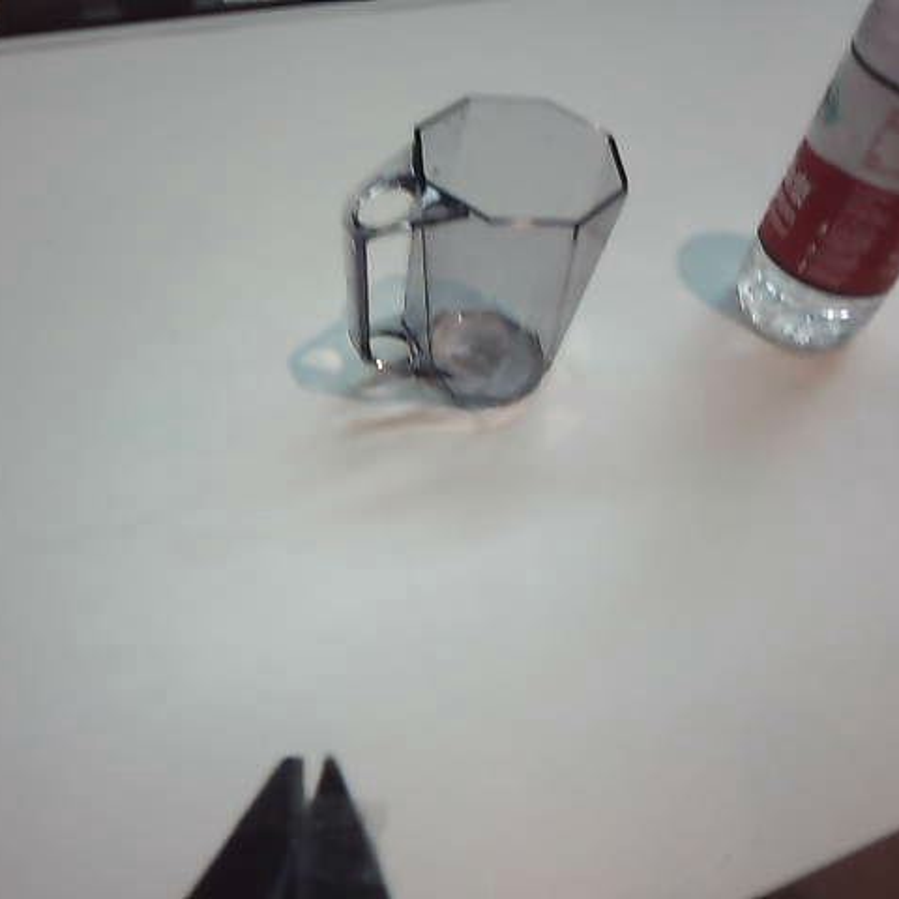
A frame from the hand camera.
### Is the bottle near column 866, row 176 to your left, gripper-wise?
No.

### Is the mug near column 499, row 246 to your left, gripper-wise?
No.

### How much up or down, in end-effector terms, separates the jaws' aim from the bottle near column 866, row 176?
Up: 9 mm.

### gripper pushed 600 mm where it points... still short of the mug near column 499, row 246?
No.

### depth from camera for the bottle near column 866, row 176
345 mm.

